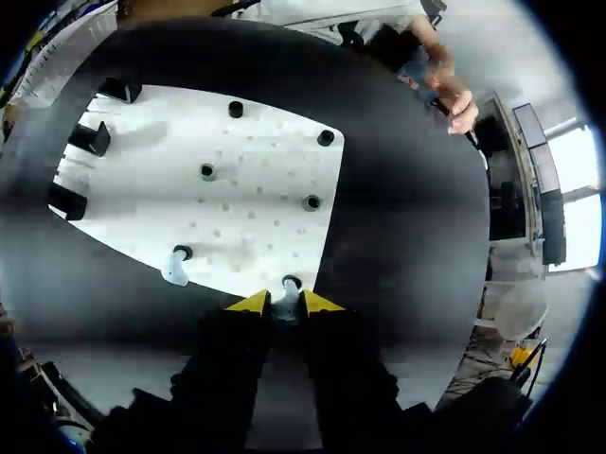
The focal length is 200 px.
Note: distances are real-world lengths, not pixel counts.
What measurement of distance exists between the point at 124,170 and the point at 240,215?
0.372ft

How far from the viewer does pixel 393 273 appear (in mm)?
177

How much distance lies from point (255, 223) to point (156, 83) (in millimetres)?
193

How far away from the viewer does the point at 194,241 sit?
0.133 m

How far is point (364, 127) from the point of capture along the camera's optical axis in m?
0.191

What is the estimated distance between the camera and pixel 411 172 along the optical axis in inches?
7.90

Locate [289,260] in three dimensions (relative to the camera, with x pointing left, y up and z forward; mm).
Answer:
(2, -30, 148)

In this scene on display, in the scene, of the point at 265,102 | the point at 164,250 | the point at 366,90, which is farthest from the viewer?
the point at 366,90

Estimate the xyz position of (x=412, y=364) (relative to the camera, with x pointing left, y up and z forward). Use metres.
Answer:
(-0.157, -0.188, 0.175)

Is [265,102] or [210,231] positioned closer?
[210,231]

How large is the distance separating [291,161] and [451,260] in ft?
0.808

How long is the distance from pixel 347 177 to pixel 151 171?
6.72 inches

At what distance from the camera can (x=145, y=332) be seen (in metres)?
0.115

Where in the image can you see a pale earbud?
[281, 307]

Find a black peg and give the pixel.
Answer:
(291, 278)

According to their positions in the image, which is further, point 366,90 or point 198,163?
point 366,90

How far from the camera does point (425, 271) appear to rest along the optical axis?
0.191m

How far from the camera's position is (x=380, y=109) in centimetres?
20.3

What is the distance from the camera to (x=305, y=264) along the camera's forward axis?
151mm
